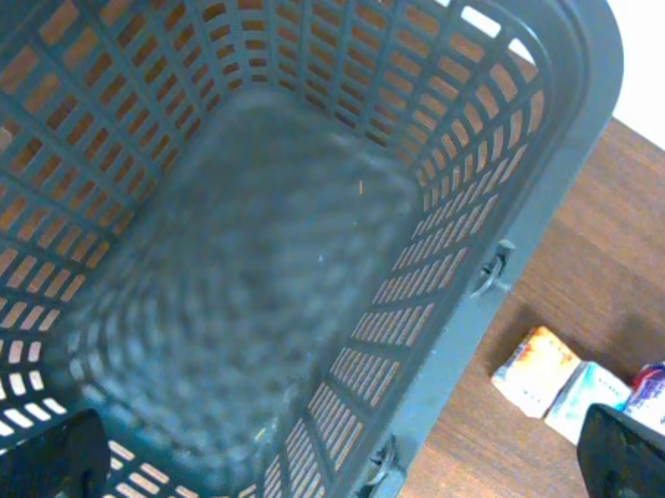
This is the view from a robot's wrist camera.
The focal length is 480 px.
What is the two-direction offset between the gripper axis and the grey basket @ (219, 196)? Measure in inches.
Left: 4.9 inches, down: 2.9 inches
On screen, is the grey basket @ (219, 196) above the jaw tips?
Yes
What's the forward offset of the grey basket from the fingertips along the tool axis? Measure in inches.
About 15.0 inches
